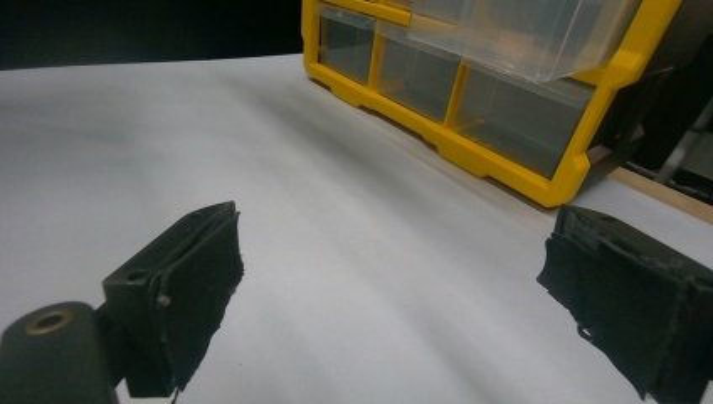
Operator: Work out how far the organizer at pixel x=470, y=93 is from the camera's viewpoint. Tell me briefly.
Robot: The range from the camera to the organizer at pixel x=470, y=93 is 34.5 centimetres.
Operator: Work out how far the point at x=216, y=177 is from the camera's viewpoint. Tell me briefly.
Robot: The range from the camera to the point at x=216, y=177 is 30.3 centimetres.
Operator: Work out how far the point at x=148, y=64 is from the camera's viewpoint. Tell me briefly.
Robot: The range from the camera to the point at x=148, y=64 is 51.4 centimetres.
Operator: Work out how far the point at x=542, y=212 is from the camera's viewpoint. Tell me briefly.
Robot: The range from the camera to the point at x=542, y=212 is 31.5 centimetres.
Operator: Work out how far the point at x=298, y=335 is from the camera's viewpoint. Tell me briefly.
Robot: The range from the camera to the point at x=298, y=335 is 19.1 centimetres.
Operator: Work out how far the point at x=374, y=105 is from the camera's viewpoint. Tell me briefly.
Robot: The range from the camera to the point at x=374, y=105 is 43.9 centimetres.
